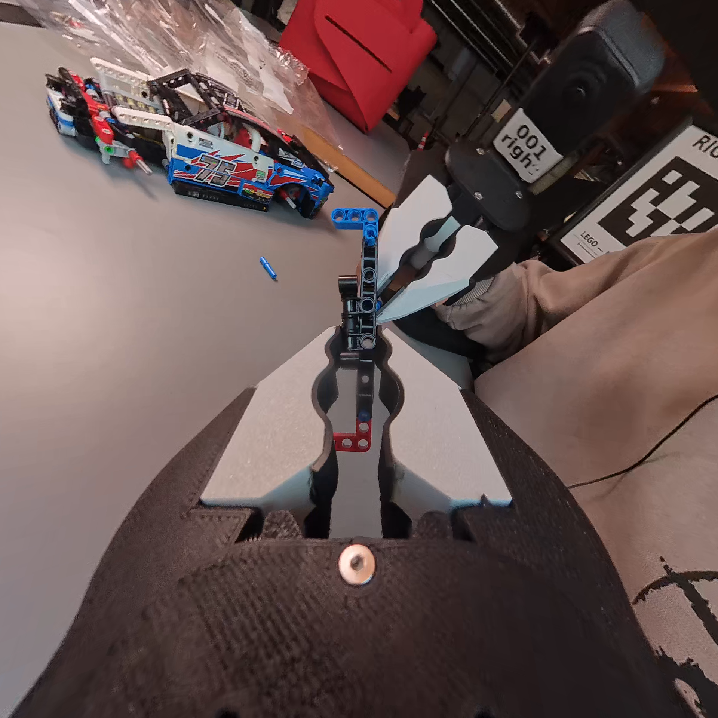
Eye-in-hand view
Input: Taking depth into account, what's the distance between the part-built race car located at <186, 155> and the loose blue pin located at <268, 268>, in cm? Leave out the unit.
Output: 11.7
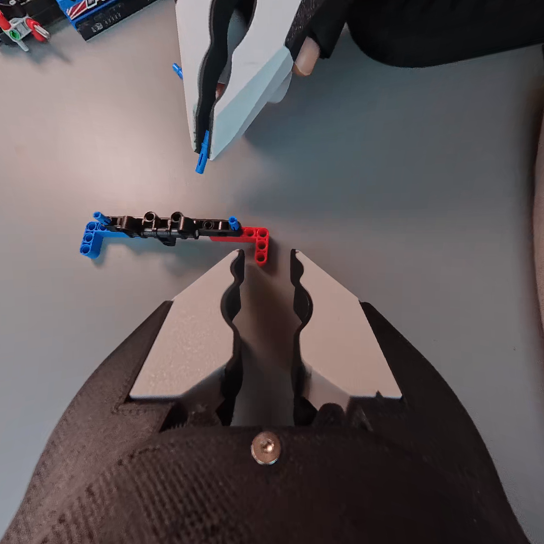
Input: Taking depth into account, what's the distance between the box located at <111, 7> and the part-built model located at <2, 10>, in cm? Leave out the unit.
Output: 8.0
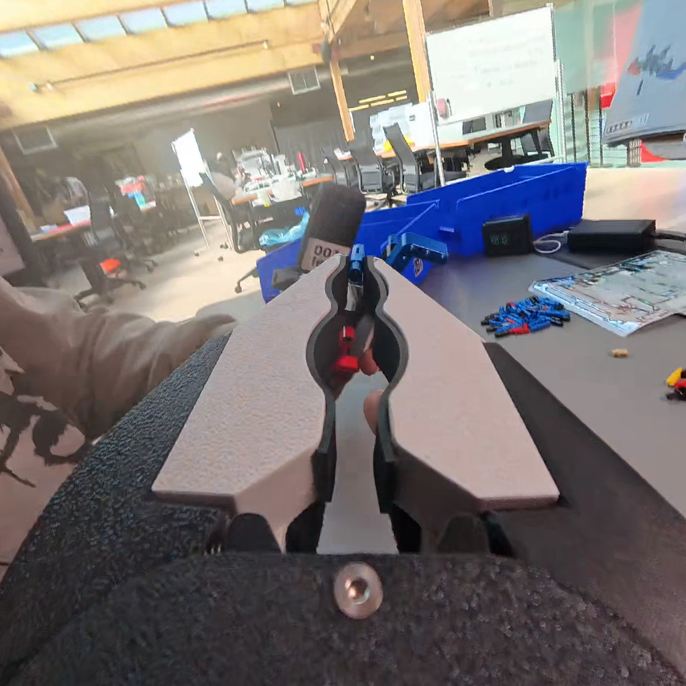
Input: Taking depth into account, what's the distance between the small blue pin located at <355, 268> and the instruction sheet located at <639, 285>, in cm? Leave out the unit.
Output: 48.2
